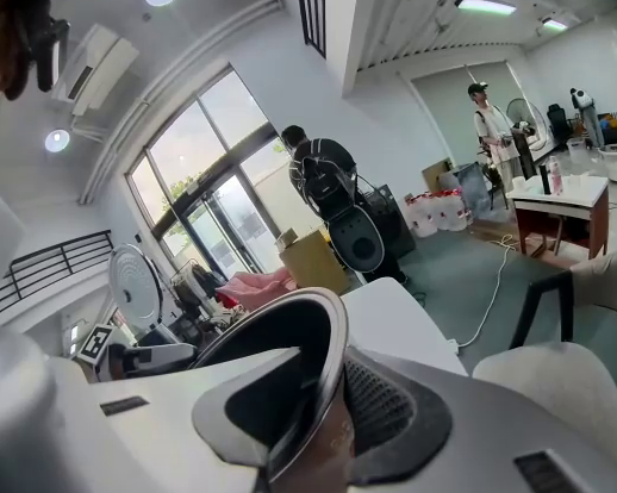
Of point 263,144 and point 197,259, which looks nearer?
point 263,144

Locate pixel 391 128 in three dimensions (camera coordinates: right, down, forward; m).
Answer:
(1.287, -1.935, 2.463)

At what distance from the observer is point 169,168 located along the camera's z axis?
10.605 ft

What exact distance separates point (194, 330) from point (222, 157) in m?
3.65

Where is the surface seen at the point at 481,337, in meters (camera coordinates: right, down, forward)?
(0.951, 0.490, 0.661)

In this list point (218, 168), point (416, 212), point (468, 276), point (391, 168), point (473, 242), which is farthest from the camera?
point (218, 168)

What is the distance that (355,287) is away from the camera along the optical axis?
2033mm

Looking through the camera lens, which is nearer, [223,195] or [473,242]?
[473,242]

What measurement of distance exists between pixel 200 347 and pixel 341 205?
4.03 m

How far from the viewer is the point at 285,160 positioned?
119.27 inches

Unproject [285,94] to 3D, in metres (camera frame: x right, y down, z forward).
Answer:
(-0.419, -2.508, 2.520)

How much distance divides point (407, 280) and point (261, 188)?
110.29 inches

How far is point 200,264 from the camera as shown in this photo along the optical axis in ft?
11.70

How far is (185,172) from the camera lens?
3.22m

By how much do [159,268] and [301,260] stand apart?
3.54 meters

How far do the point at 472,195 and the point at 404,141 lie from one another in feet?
4.47

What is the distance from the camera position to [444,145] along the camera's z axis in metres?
2.39

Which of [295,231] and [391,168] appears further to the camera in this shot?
[295,231]

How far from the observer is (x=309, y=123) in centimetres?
260.4

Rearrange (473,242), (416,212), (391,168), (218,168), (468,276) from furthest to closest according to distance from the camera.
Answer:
(218,168)
(391,168)
(416,212)
(473,242)
(468,276)

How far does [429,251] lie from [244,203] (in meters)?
3.07

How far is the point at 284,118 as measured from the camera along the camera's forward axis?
8.632ft

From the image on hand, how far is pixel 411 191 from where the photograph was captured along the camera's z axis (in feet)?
8.65
